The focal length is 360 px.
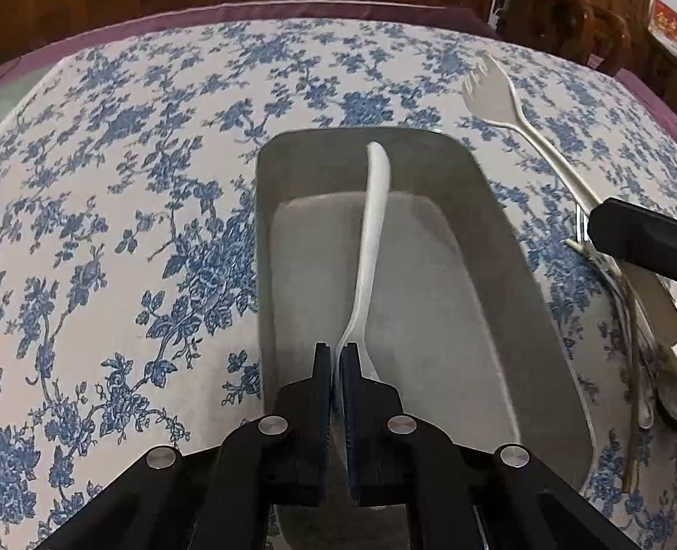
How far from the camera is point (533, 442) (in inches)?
5.75

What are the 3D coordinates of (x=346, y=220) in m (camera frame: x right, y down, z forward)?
(0.005, -0.034, 0.224)

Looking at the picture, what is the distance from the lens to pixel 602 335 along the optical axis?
193mm

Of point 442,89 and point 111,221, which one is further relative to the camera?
point 442,89

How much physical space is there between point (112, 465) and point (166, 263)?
12.1 cm

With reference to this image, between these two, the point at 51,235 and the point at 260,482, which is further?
the point at 51,235

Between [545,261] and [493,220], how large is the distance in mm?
79

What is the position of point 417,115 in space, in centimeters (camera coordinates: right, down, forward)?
(7.3, -14.7, 30.4)

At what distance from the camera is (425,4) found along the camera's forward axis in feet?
2.931

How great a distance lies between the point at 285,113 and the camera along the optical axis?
0.292m

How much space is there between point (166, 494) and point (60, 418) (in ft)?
0.499

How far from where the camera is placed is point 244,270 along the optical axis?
0.665ft

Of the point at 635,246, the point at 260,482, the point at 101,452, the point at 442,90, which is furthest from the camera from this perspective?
the point at 442,90

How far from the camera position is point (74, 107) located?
304mm

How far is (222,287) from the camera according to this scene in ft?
0.640

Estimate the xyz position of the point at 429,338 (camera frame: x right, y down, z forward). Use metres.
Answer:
(0.048, 0.034, 0.186)

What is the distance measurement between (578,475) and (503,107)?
0.154m

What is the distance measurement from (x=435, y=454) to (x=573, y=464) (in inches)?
3.92

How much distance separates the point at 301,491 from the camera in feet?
0.216

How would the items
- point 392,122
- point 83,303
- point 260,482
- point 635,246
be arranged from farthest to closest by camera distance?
point 392,122 > point 83,303 > point 635,246 > point 260,482

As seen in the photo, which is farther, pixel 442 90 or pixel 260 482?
pixel 442 90

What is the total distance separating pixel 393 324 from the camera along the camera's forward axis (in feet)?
0.618

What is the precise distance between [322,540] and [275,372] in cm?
8.3
